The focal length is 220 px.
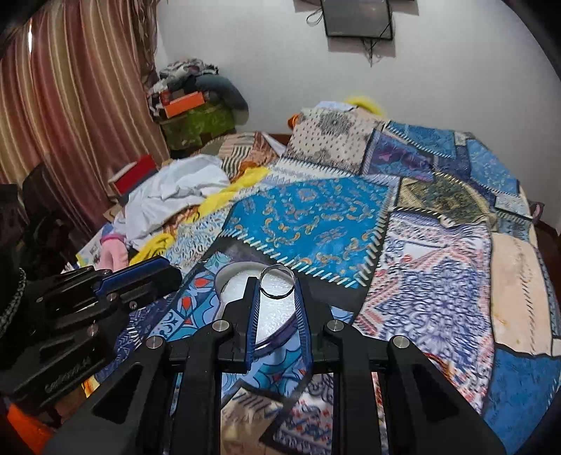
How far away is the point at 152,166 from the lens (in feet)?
3.364

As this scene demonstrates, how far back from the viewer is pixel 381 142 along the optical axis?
506 mm

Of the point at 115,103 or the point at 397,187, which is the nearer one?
the point at 397,187

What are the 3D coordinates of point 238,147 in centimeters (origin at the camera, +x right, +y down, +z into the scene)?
(-16.7, -41.1, 99.2)

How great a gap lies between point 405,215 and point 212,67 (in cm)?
169.2

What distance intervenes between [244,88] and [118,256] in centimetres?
148.3

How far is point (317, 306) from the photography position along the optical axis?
0.092 meters

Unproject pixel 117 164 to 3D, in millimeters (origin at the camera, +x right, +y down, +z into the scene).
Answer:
(-1237, -532, 1338)

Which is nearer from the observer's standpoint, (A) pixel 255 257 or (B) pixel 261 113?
(A) pixel 255 257

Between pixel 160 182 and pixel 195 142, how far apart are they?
0.794 metres

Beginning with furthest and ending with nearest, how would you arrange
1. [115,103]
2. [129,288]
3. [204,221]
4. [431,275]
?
[115,103] → [204,221] → [431,275] → [129,288]

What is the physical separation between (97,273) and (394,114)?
1.500 metres

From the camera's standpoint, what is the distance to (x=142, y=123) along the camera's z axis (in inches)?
52.71

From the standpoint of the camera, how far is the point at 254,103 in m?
1.464

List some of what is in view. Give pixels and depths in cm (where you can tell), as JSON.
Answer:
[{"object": "red box", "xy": [135, 175], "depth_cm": 96.0}, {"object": "plain silver ring", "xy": [277, 285]}, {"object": "patchwork bedspread", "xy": [316, 217], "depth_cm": 30.1}]

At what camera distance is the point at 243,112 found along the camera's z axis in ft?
5.116

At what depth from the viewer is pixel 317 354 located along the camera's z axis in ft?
0.218

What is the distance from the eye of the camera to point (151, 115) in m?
1.342
